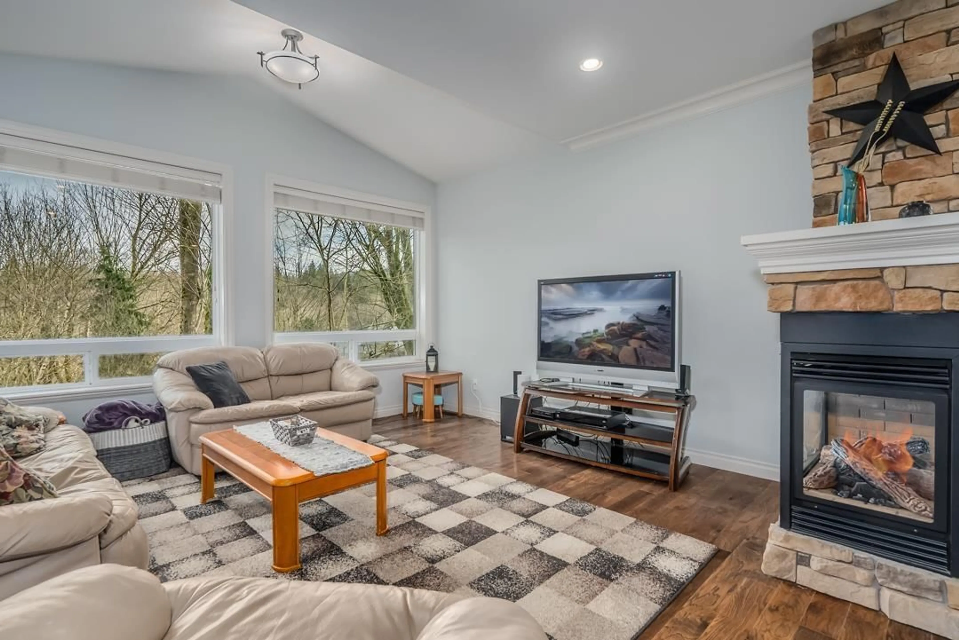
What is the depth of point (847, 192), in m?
2.146
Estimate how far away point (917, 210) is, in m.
1.927
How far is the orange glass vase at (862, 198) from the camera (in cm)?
214.1
